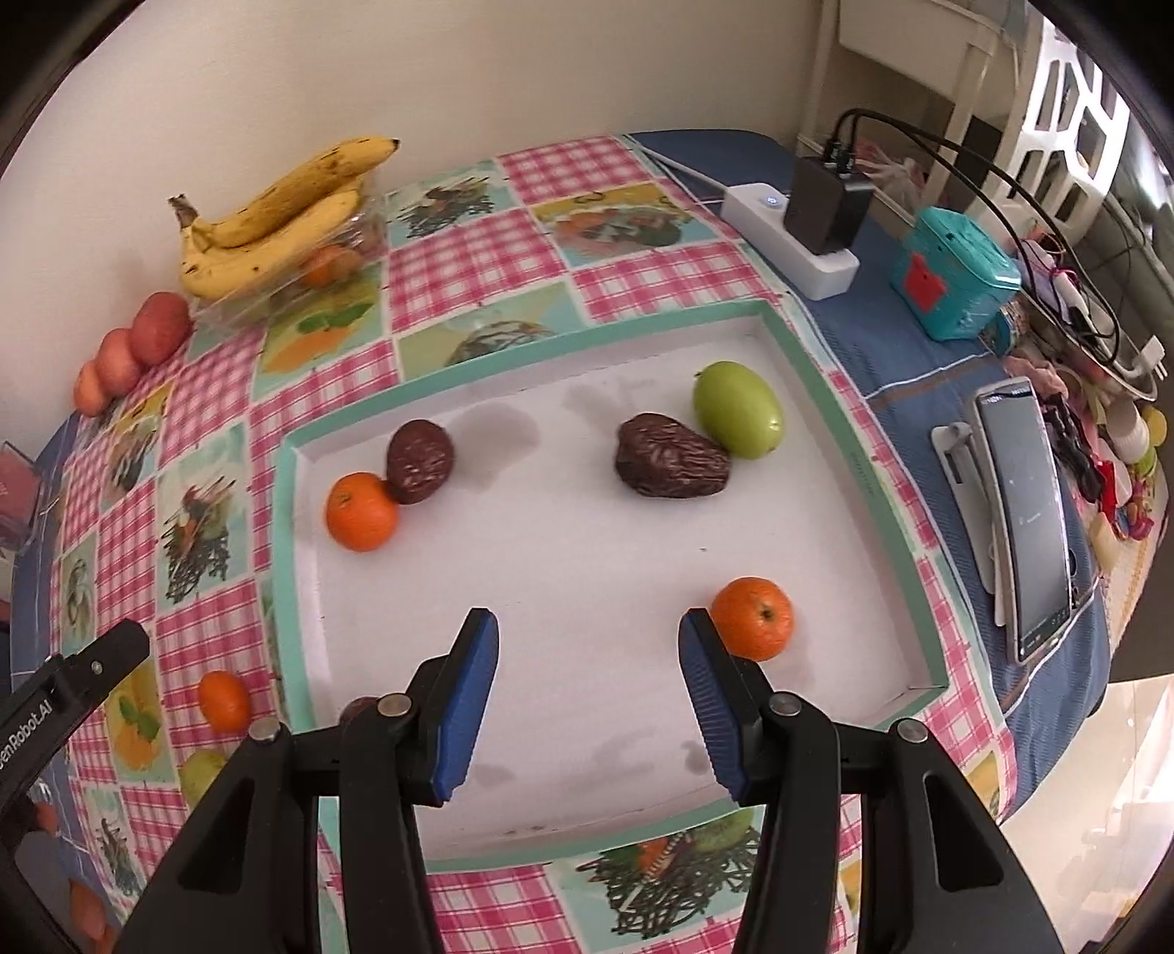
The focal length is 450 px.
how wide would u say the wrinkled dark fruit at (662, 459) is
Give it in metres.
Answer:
0.034 m
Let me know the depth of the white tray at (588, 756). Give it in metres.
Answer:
0.170 m
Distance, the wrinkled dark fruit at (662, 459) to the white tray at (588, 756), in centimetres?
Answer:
13.0 cm
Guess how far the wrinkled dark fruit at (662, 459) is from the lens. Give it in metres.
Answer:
0.185 m
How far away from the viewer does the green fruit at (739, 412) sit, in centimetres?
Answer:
18.9 cm
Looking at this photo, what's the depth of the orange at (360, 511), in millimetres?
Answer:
185 mm
